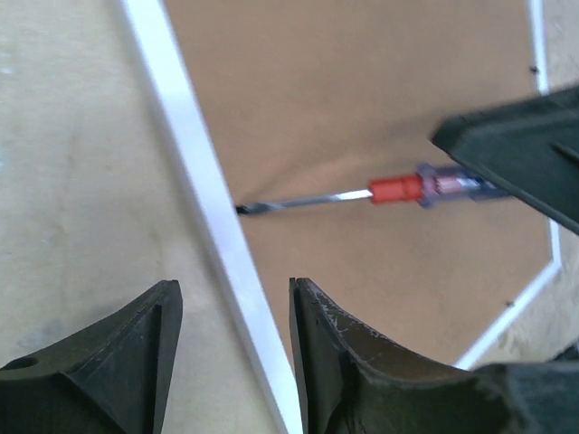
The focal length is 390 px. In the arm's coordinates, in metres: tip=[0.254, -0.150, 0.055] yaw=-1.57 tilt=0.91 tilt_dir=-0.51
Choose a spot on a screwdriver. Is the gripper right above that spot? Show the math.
Screwdriver: pixel (446, 183)
Where the gripper would land: (189, 267)
Offset right in the image ~ 0.087 m
Offset up in the image ~ 0.040 m
Image right, in the arm's axes = (cos(yaw), sin(yaw)) = (cos(-1.57), sin(-1.57)) = (0.001, -1.000)
Image up, in the arm's axes = (-sin(yaw), cos(yaw)) = (1.000, 0.001)
Move = offset right * image right + offset up * image up = 0.087 * (0.001, -1.000) + 0.040 * (1.000, 0.001) = (0.040, -0.087) m
Target = tip + move = (0.254, -0.150) + (0.040, -0.087) = (0.294, -0.237) m
Distance to move = sqrt(0.040**2 + (-0.087)**2) = 0.096 m
Lined up (within 0.02 m)? 0.096 >= 0.02, so no
